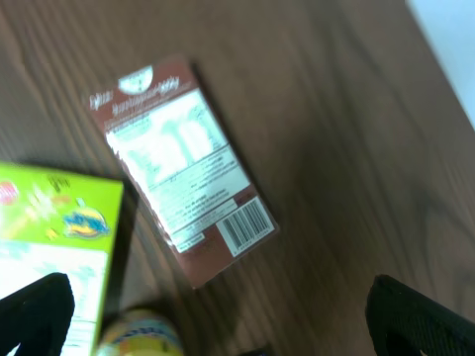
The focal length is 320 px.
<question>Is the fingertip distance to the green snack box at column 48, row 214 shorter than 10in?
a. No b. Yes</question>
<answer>b</answer>
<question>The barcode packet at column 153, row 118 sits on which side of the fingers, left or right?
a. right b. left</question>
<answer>b</answer>
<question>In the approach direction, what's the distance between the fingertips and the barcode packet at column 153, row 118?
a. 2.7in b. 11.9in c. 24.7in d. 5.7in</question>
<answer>d</answer>
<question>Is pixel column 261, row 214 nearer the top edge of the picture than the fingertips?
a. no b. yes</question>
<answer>b</answer>
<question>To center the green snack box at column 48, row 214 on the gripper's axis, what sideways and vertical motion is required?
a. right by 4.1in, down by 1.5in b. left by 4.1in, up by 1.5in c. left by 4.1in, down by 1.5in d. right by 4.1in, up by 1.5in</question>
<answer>c</answer>
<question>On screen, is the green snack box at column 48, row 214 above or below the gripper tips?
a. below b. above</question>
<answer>b</answer>
